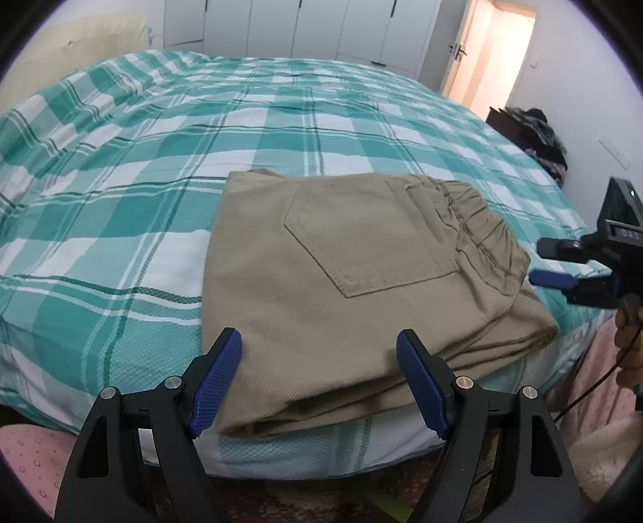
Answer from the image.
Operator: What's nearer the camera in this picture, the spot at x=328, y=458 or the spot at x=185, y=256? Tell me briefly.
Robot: Going with the spot at x=328, y=458.
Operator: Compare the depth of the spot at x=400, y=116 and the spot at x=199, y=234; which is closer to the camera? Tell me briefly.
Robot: Should be the spot at x=199, y=234.
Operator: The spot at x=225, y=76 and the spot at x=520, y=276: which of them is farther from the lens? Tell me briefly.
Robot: The spot at x=225, y=76.
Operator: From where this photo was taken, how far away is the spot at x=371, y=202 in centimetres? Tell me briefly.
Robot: Estimated at 21.4 centimeters.
